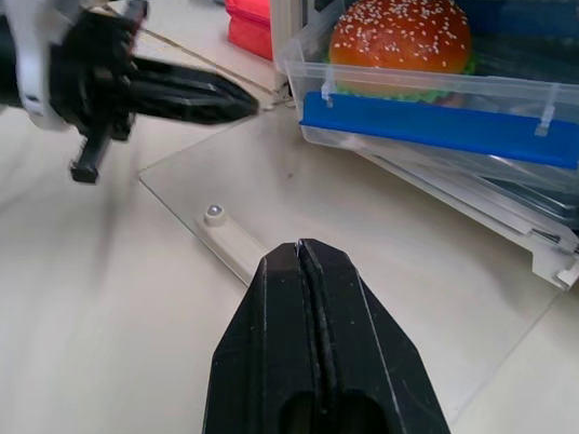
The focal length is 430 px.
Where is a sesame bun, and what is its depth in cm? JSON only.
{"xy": [403, 27], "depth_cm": 25.4}
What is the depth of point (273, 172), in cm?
33.1
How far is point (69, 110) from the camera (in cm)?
22.1
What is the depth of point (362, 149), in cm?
26.2
